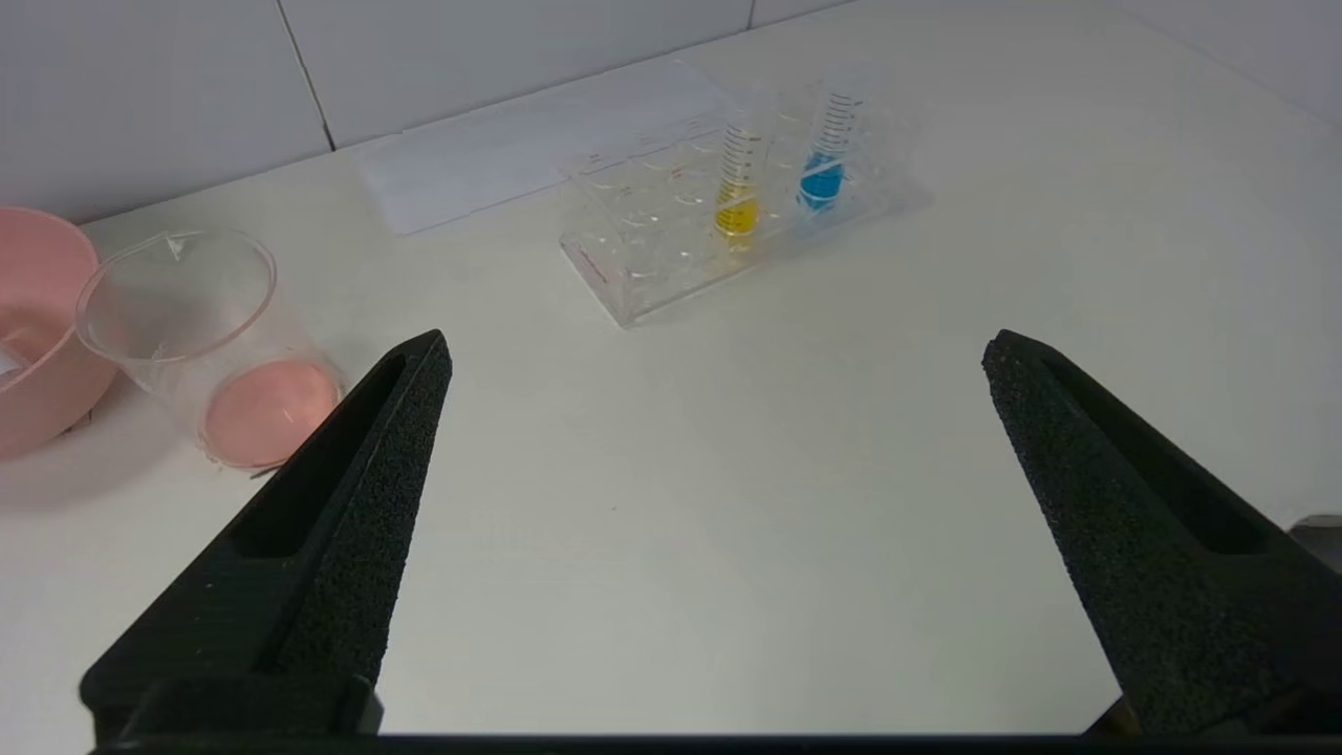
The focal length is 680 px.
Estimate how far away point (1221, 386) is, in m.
0.444
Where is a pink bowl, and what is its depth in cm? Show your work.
Position in the image: (48, 258)
Edge pixels: (58, 218), (58, 433)
Size in pixels = 433 − 218 = 215 px
True size ≈ 11.3 cm
Distance from the camera = focal length × true size / size in pixels = 680 × 11.3 / 215 = 35.7 cm
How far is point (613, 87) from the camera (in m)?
0.582
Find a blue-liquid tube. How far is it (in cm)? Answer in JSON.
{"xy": [836, 111], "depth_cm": 41.8}
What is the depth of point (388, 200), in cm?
48.0
